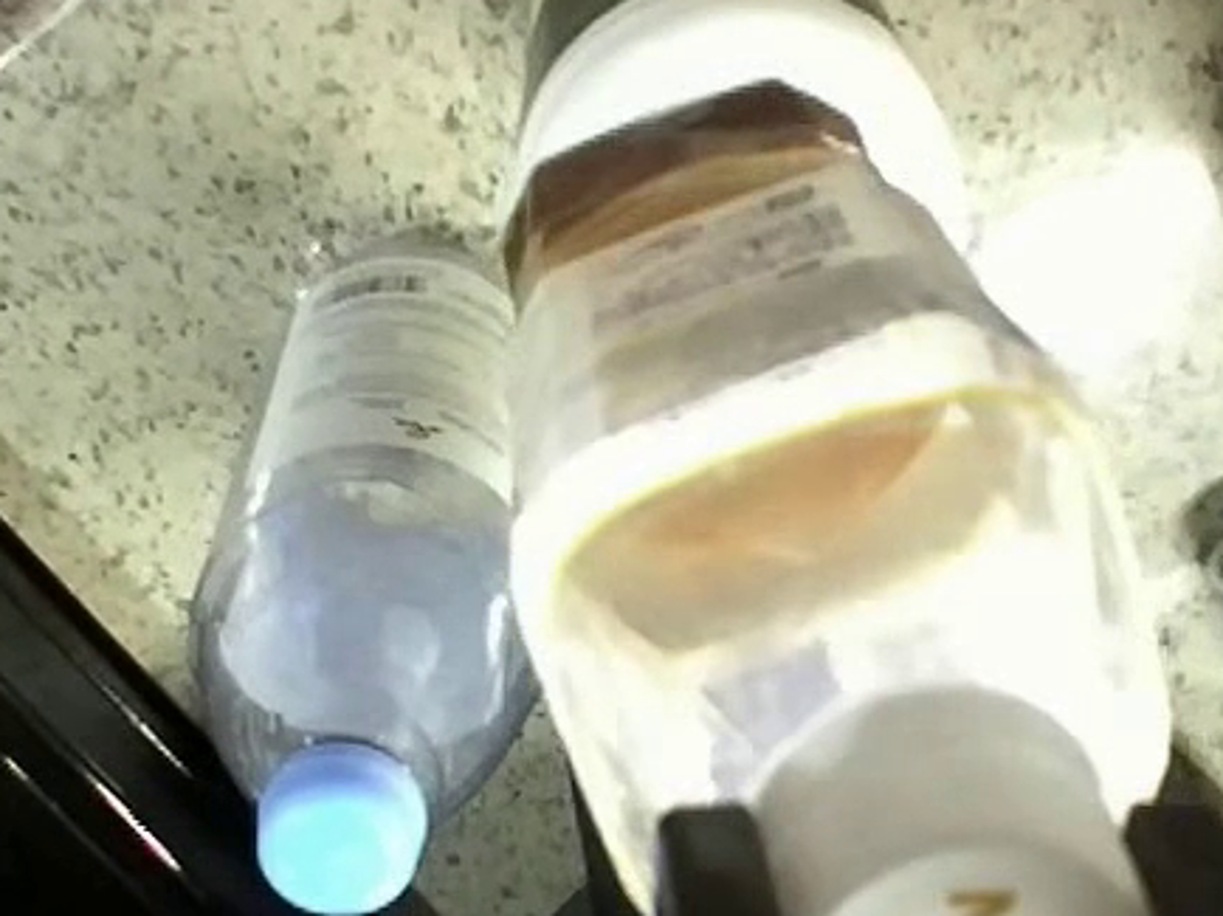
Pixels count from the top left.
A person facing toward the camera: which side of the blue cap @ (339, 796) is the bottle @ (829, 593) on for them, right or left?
left
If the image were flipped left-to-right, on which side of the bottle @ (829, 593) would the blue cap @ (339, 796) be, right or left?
right
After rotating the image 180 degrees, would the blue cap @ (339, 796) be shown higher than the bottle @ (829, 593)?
yes
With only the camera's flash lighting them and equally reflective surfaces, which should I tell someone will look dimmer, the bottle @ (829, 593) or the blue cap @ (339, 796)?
the blue cap
